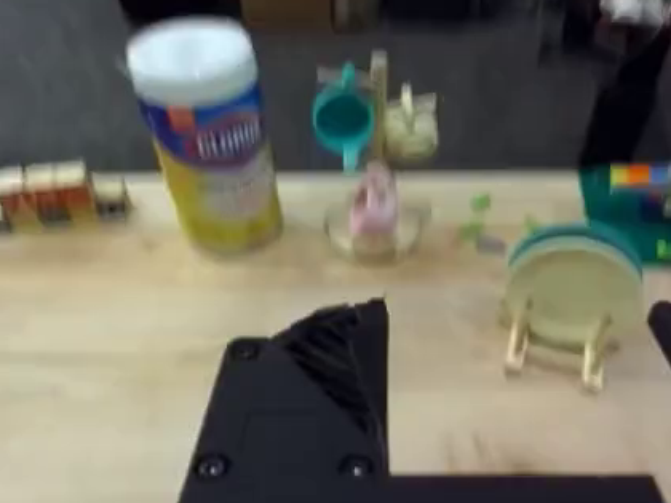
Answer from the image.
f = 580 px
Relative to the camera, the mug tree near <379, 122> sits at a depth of 0.554 m.
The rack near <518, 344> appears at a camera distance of 0.524 m.
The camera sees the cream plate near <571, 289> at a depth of 0.481 m.
